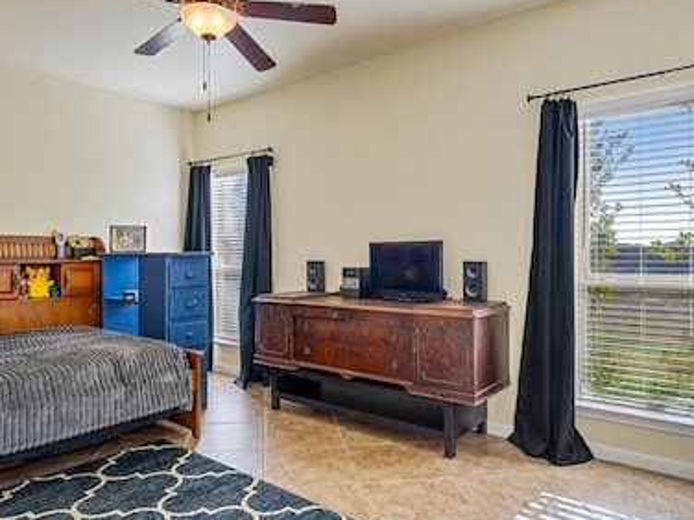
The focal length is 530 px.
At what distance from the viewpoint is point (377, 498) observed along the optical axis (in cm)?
270

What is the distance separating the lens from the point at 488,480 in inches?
116

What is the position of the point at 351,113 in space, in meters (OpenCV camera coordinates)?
(0.03, -1.20, 4.29)

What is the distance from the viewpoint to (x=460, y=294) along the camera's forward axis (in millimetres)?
3727

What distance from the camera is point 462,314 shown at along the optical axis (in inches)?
123

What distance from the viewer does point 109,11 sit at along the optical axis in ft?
10.5

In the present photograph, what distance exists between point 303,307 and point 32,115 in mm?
2826

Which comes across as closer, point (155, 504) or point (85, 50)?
point (155, 504)

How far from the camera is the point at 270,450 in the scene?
129 inches

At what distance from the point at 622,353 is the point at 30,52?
4.57m

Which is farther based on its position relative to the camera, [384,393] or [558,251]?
[384,393]

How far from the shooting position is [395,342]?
3418 mm

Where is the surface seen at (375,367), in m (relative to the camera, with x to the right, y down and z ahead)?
(0.17, 0.69, 3.52)

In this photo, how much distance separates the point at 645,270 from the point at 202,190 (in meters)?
3.93

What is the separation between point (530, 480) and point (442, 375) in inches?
27.1

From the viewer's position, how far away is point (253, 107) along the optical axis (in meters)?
4.98

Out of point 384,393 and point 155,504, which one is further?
point 384,393

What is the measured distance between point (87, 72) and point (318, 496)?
3799mm

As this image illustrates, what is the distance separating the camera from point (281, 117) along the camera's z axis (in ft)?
15.6

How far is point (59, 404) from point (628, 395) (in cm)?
314

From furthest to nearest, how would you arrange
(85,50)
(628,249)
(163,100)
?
(163,100), (85,50), (628,249)

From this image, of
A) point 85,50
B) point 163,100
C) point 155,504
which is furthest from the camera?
point 163,100

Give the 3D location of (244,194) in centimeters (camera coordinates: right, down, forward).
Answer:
(-103, -66, 521)
